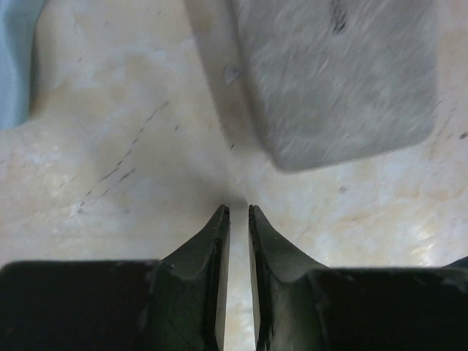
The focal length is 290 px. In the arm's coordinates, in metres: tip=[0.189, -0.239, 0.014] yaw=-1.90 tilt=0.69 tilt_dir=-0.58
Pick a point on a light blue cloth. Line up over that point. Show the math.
Light blue cloth: pixel (18, 14)
Where the gripper would land: (237, 209)
Gap right in the image ≈ -0.082 m
Gap up in the image ≈ 0.085 m
Image right, in the arm's axes = (cos(yaw), sin(yaw)) = (cos(-1.90), sin(-1.90)) = (-0.323, -0.946)
Image up, in the arm's axes = (-sin(yaw), cos(yaw)) = (0.946, -0.323)
Move = gap right × image right + gap up × image up = -0.082 × (-0.323, -0.946) + 0.085 × (0.946, -0.323) = (0.107, 0.050) m
Target = tip + move = (0.189, -0.239) + (0.107, 0.050) = (0.296, -0.189) m
Length of the move = √(0.107² + 0.050²) = 0.118 m
Lined up before the move (within 0.02 m)? 0.118 ≥ 0.02, so no
